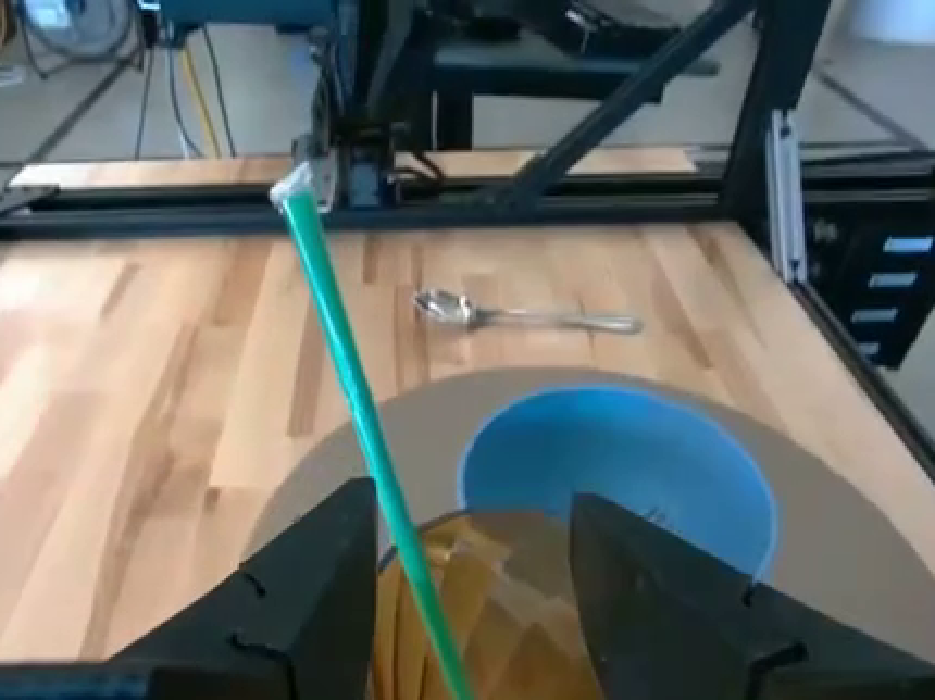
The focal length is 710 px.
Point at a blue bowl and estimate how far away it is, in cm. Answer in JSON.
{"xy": [609, 442], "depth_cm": 40.3}
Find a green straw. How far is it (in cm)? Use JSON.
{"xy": [296, 198], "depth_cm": 16.6}
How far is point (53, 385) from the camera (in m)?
0.518
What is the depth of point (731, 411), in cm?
47.8
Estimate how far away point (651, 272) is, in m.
0.615
